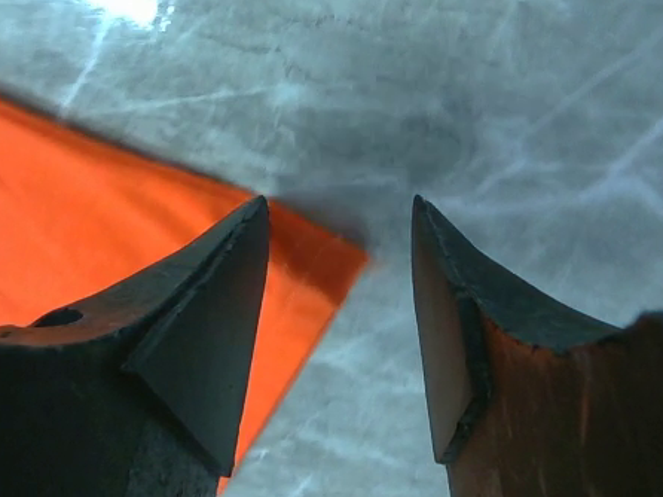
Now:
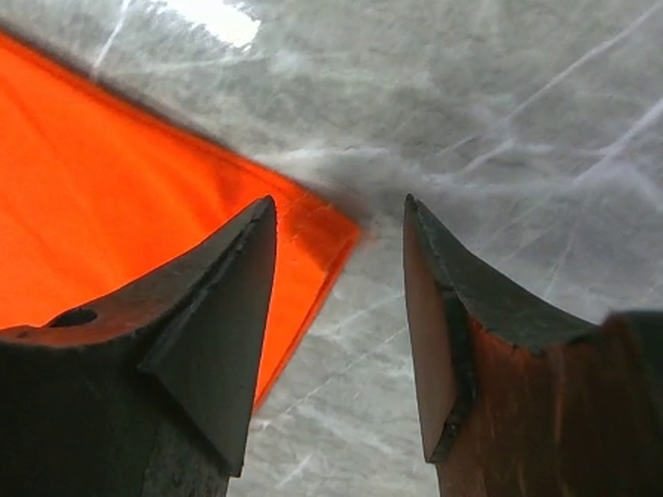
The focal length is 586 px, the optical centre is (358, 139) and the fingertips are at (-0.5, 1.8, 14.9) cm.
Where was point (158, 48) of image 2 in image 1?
[139, 85]
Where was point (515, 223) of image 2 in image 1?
[523, 239]
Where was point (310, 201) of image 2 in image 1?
[314, 232]
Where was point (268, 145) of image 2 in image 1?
[267, 179]
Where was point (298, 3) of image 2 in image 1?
[300, 33]
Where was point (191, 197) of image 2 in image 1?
[180, 234]
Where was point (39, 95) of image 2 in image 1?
out of view
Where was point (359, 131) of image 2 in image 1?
[366, 161]
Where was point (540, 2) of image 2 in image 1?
[555, 25]
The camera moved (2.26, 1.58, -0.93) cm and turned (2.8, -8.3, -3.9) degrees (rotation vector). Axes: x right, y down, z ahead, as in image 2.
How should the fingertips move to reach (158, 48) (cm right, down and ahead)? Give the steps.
In image 1: (139, 85)
Lens distortion: small
Corrected for the turn = (139, 85) rotated by (-2.8, 8.3, 3.9) degrees = (235, 104)
Parallax in x = 235 - 158 = 77 px
Pixels from centre = 235 - 358 = -123 px
Depth = (focal length · move right - pixels from centre · move ahead) / parallax = (586 · 2.26 - (-123) · (-0.93)) / 77 = (1324.36 - 114.39) / 77 = 1209.97 / 77 = 15.7 cm
Right of the camera = (x - centre x) · depth / focal length = (158 - 358) · 15.7 / 586 = -5.4 cm
Down from the camera = (y - centre y) · depth / focal length = (48 - 139) · 15.7 / 586 = -2.4 cm
Offset = (right, down, depth) - fingertips = (-5.4, -2.4, 15.7) - (-0.5, 1.8, 14.9) = (-4.9, -4.2, 0.8) cm
Would closing now pinch that exact spot? no
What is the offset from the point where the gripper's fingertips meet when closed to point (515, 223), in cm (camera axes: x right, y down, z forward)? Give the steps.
In image 1: (523, 239)
Lens distortion: small
Corrected for the turn = (523, 239) rotated by (-2.8, 8.3, 3.9) degrees = (613, 290)
Parallax in x = 613 - 515 = 98 px
Pixels from centre = 613 - 358 = 255 px
Depth = (focal length · move right - pixels from centre · move ahead) / parallax = (586 · 2.26 - 255 · (-0.93)) / 98 = (1324.36 - (-237.15)) / 98 = 1561.51 / 98 = 15.9 cm
Right of the camera = (x - centre x) · depth / focal length = (515 - 358) · 15.9 / 586 = 4.3 cm
Down from the camera = (y - centre y) · depth / focal length = (223 - 139) · 15.9 / 586 = 2.3 cm
Offset = (right, down, depth) - fingertips = (4.3, 2.3, 15.9) - (-0.5, 1.8, 14.9) = (4.8, 0.5, 1.0) cm
Would closing now pinch that exact spot? maybe
